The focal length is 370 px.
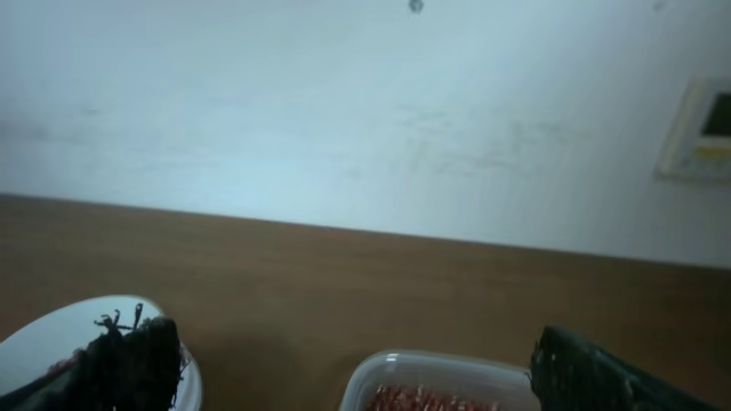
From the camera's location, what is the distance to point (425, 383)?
0.962 ft

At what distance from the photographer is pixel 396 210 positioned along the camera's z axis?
1.944 ft

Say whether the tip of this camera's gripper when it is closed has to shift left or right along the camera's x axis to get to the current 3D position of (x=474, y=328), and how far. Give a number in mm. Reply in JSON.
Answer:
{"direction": "right", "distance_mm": 129}

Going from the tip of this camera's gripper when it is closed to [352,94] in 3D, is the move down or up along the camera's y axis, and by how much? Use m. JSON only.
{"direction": "up", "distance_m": 0.192}

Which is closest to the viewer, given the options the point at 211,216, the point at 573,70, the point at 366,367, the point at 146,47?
the point at 366,367

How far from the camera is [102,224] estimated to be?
24.20 inches

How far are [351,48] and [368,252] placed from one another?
29.1 centimetres

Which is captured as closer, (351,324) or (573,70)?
(351,324)

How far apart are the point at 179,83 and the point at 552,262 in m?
0.622

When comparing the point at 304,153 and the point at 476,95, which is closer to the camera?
the point at 476,95

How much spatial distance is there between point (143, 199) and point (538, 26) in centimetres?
68.2

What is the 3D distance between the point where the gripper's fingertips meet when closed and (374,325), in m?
0.346

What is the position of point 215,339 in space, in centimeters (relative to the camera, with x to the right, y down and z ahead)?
(-15.9, 14.6, 40.0)

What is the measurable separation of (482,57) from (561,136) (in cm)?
15.4

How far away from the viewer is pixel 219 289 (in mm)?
475

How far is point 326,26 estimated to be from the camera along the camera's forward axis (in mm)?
496

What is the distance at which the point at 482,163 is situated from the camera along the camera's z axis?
21.19 inches

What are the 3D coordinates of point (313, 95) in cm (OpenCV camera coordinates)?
(-7.1, -15.8, 53.7)

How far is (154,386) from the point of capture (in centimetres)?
8.3

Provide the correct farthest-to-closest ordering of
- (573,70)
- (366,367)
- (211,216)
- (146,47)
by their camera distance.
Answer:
(211,216), (146,47), (573,70), (366,367)

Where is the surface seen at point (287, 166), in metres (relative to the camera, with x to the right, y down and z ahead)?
(-0.120, -0.061, 0.592)

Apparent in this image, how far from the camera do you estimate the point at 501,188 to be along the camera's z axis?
54.9cm

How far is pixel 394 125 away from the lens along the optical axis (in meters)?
0.536

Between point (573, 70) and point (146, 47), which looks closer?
point (573, 70)

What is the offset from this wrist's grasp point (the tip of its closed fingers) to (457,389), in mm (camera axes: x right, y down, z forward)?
(75, 111, 196)

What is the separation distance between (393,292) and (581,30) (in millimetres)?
399

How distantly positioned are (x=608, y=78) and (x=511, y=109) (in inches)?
4.70
